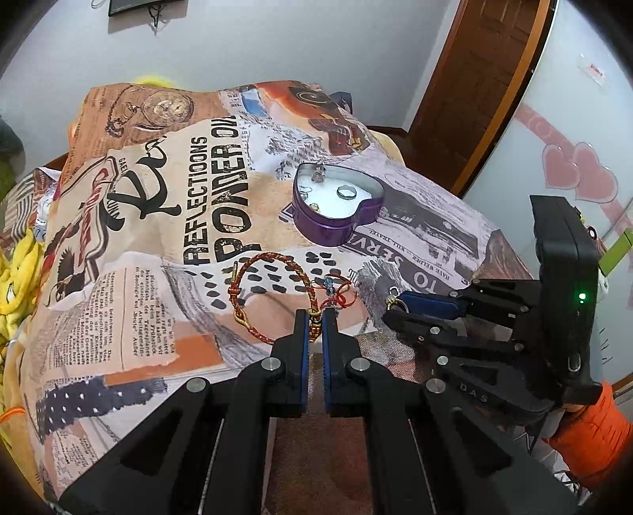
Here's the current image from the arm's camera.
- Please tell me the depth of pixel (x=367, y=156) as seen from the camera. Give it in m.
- Around 0.380 meters.
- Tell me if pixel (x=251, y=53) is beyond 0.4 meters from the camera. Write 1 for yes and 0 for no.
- 1
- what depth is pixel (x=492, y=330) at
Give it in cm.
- Around 17.8 centimeters.
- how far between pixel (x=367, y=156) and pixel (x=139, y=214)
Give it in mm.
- Around 346 millimeters.
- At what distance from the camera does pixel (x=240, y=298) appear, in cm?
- Around 16.5 centimeters.
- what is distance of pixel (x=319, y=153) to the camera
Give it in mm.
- Around 357 millimeters.
